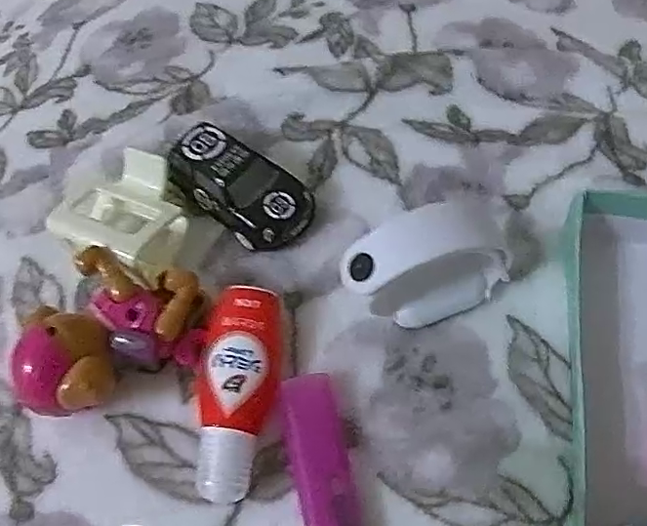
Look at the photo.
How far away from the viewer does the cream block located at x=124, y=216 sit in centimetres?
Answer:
23.5 cm
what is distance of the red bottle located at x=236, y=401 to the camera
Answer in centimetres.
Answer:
19.8 cm
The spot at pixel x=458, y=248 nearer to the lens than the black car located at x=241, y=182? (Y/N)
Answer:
Y
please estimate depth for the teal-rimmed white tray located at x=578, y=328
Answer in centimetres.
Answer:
18.5 cm
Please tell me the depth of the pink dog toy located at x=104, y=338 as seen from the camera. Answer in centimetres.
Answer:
20.9 cm
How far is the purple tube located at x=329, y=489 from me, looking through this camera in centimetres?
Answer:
18.8 cm
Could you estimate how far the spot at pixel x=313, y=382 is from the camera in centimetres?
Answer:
20.7 cm
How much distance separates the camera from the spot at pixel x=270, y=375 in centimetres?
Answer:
20.7 cm
